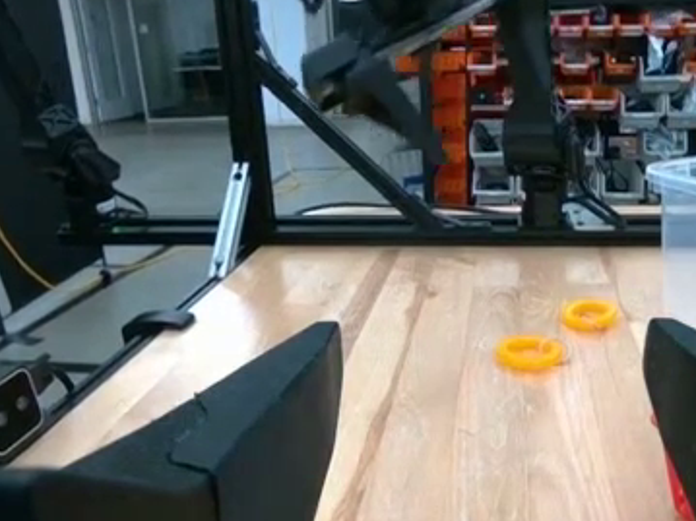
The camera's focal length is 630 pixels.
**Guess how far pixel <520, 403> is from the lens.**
43.4cm

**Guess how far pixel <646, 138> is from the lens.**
207.4cm

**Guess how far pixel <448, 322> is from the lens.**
56.7cm

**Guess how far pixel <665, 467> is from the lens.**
35.5cm

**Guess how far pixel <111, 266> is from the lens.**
327.9cm

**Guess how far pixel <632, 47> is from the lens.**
197.9cm

